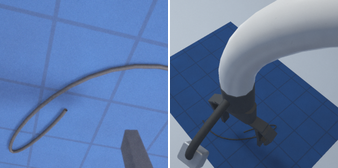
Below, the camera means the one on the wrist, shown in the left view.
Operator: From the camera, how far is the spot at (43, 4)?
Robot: It's about 11.9cm away.
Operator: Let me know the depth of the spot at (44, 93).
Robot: 15.7cm, roughly.
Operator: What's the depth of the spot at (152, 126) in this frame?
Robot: Depth: 17.9cm.
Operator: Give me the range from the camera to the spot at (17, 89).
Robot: That's 15.4cm.
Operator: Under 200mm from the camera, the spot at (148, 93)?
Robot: Yes.
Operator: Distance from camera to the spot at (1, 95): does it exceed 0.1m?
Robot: Yes.
